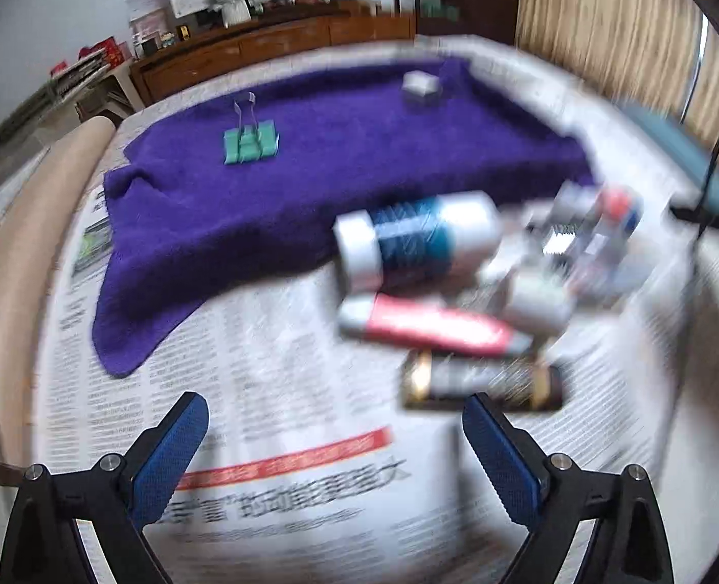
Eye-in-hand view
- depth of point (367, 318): 14 cm
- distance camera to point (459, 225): 14 cm
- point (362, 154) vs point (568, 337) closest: point (568, 337)
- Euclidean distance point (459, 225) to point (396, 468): 11 cm
